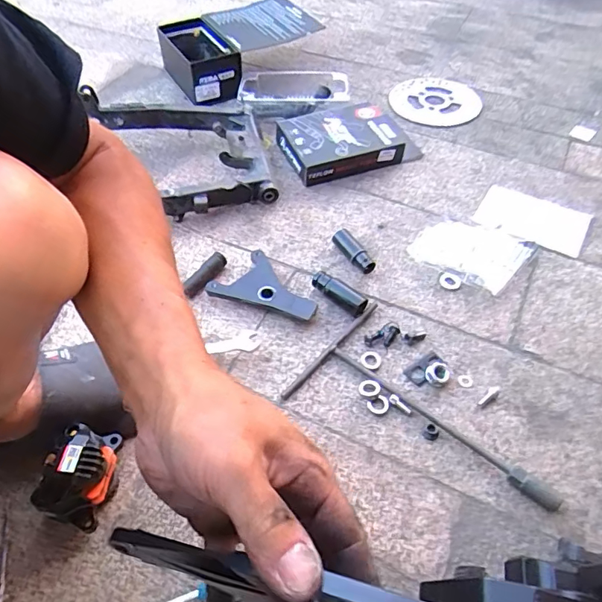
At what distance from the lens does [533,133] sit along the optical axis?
2.938 ft

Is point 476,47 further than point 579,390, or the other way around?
point 476,47

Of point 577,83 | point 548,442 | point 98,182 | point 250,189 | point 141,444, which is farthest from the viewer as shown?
point 577,83

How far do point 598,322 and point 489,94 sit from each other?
0.55 metres

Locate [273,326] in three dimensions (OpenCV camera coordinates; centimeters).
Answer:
(-3.7, 3.3, 62.9)

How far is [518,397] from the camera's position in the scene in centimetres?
57.7

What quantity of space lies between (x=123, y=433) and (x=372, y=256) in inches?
15.96

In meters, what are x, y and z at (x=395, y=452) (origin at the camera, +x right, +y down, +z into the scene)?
(0.102, 0.164, 0.534)

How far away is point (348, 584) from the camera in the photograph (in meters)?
0.19

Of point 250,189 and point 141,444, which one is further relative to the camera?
point 250,189

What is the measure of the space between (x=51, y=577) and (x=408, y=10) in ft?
4.37

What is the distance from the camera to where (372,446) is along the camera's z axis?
0.54m

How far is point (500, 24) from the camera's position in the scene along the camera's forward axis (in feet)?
3.73

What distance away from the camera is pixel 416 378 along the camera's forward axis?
1.917 feet

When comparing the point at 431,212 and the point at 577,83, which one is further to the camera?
the point at 577,83

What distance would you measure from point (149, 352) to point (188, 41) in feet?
3.06

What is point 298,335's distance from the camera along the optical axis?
621 millimetres

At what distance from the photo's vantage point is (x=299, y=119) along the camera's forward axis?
2.761 feet

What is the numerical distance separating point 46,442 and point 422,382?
0.42 m

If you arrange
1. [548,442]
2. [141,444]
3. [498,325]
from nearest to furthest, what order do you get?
1. [141,444]
2. [548,442]
3. [498,325]

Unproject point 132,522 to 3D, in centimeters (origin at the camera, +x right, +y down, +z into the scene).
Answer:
(-17.0, 22.3, 48.1)

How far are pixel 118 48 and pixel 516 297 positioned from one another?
3.239 feet

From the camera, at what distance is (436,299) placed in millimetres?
660
